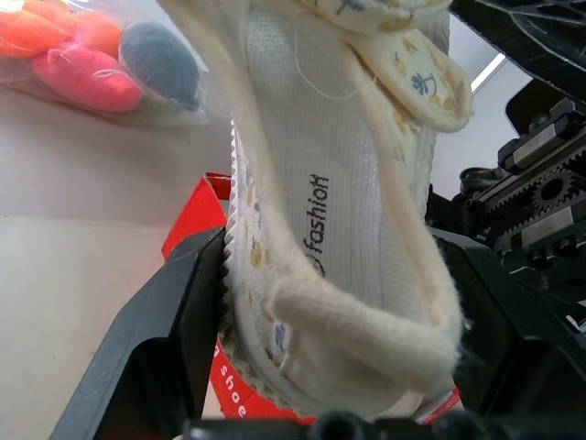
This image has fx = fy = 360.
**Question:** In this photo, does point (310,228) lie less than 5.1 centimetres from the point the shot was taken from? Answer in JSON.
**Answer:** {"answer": false}

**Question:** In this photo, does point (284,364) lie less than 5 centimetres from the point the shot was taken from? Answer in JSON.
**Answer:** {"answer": false}

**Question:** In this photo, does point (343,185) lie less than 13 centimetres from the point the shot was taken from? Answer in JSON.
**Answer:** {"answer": true}

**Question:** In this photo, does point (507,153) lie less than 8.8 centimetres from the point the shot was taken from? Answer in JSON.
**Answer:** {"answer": false}

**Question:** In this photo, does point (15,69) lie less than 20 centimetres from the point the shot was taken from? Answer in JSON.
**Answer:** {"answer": false}

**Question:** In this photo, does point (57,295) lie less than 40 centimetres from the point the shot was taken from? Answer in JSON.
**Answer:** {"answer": true}

